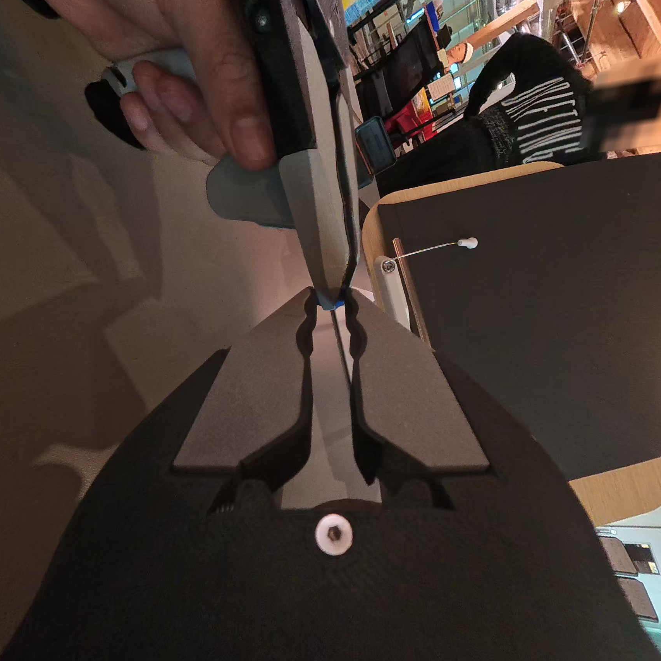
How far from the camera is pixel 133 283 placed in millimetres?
170

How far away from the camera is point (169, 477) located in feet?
0.21

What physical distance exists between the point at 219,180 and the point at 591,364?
0.35 metres

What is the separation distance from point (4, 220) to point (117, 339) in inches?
2.54

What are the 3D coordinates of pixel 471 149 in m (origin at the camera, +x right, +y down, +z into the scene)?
(0.611, -0.791, 1.323)

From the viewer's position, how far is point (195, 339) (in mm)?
196

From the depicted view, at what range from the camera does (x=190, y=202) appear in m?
0.22

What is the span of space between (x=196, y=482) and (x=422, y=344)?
0.233ft

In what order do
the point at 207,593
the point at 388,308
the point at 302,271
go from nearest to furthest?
the point at 207,593
the point at 388,308
the point at 302,271

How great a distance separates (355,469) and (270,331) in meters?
0.26

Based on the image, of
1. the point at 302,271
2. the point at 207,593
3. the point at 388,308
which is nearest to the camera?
the point at 207,593

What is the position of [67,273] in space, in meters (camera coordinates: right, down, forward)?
(-0.122, -0.027, 0.145)

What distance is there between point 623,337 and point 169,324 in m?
0.39

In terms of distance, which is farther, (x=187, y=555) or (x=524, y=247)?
(x=524, y=247)

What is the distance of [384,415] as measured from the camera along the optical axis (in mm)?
76

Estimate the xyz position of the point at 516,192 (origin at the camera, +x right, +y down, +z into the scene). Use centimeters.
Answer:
(18.4, -13.8, 30.3)

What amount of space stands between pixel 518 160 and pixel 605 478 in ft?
4.35

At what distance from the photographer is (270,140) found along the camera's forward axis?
11.2 centimetres

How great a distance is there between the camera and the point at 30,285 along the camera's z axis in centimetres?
13.2

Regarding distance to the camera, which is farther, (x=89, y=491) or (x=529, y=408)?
(x=529, y=408)

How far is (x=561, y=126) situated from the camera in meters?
1.05

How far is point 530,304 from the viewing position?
0.29 metres
